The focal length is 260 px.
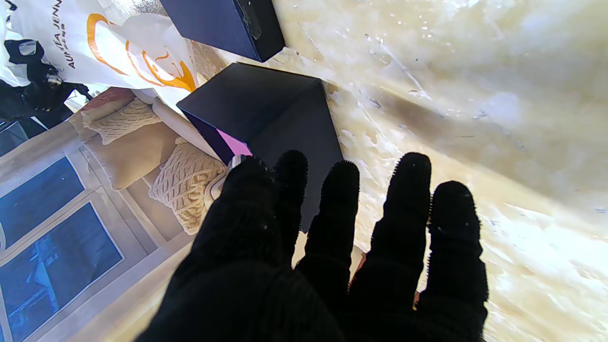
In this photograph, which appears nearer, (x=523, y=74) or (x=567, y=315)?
(x=523, y=74)

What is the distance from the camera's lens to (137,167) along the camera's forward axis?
687mm

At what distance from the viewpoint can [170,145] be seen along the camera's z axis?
732mm

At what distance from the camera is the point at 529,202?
14.3 centimetres

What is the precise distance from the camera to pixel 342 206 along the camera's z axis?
0.12 meters

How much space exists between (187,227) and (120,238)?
0.15 m

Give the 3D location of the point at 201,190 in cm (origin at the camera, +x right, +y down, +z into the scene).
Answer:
(-23.9, 3.7, 61.9)

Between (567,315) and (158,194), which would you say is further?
(158,194)

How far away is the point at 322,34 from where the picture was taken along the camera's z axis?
16.2 centimetres

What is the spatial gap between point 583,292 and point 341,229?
0.566 feet

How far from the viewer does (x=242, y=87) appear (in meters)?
0.22

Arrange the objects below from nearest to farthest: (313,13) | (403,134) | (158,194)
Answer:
(313,13)
(403,134)
(158,194)

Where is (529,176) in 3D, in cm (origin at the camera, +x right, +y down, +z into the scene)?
(11.7, 0.1, 13.2)

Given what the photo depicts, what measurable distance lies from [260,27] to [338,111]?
0.08 metres

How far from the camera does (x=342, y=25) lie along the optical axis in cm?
14.6

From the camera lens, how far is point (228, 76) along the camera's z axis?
0.25 meters

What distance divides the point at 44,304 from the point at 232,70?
602 millimetres
